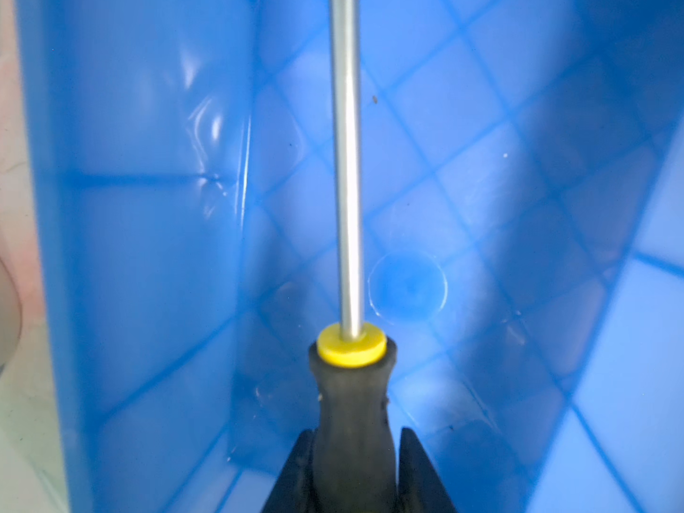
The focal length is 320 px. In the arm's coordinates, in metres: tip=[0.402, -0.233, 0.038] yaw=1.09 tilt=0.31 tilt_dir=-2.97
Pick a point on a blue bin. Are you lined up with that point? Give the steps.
Blue bin: at (592, 91)
Where the gripper would land: (367, 382)
Offset right in the picture ≈ 0.062 m
Offset up in the picture ≈ 0.091 m
Picture right, in the arm's axes = (cos(yaw), sin(yaw)) = (cos(1.09), sin(1.09)) = (0.462, 0.887)
Picture up, in the arm's axes = (-sin(yaw), cos(yaw)) = (-0.887, 0.462)
Move = offset right × picture right + offset up × picture up = 0.062 × (0.462, 0.887) + 0.091 × (-0.887, 0.462) = (-0.052, 0.097) m
Target = tip + move = (0.402, -0.233) + (-0.052, 0.097) = (0.350, -0.136) m
Distance to move = √((-0.052)² + 0.097²) = 0.110 m
Lined up (within 0.02 m)? 0.110 ≥ 0.02, so no
